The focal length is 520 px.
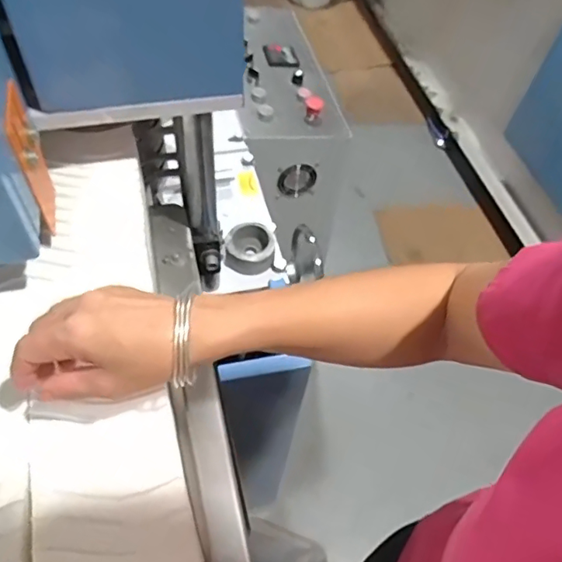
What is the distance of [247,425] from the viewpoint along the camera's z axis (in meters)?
1.368

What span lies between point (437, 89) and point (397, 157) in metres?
0.410

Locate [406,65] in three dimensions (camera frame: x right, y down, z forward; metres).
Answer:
(0.532, -0.914, 2.301)

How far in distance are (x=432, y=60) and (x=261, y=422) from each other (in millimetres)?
1667

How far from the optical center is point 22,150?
1.375 feet

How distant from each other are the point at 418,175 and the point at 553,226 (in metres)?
0.521

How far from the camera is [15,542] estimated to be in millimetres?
343

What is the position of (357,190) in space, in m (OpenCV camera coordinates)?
(0.293, -0.346, 2.046)

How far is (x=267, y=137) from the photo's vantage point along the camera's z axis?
41.38 inches

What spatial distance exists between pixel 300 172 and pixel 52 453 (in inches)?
32.24

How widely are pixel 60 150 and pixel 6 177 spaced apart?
18.6cm

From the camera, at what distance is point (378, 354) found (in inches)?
15.92

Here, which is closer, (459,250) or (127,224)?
(127,224)

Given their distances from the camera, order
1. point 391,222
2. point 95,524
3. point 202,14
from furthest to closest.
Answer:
1. point 391,222
2. point 202,14
3. point 95,524

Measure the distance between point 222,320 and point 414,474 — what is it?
1.225 m

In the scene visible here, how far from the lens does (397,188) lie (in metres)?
2.076

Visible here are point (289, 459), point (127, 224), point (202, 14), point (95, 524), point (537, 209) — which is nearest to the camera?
point (95, 524)

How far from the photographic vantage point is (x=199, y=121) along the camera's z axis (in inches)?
21.40

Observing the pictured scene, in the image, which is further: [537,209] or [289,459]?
[537,209]

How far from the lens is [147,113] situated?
0.515m

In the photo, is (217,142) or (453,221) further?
(453,221)

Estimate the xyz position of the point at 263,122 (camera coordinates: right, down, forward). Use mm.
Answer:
(-35, -313, 1055)

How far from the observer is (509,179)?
72.82 inches
